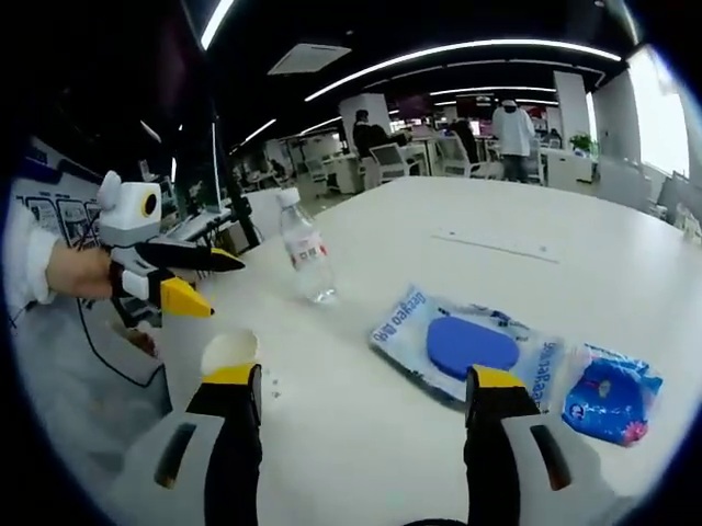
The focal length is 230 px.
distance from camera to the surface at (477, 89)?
3.75 m
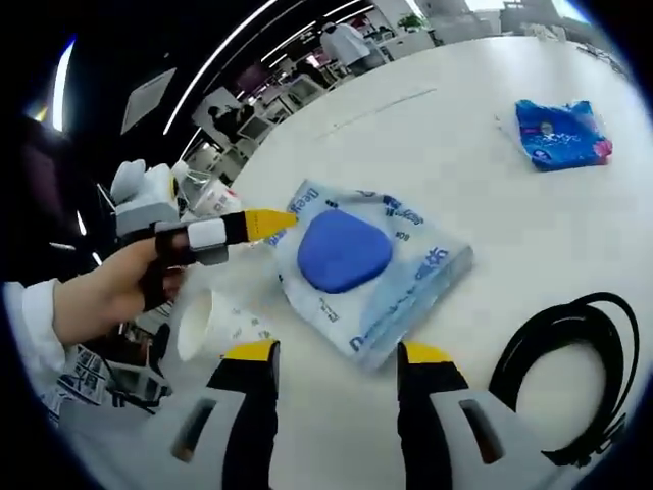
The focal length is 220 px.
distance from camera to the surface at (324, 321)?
0.16 m
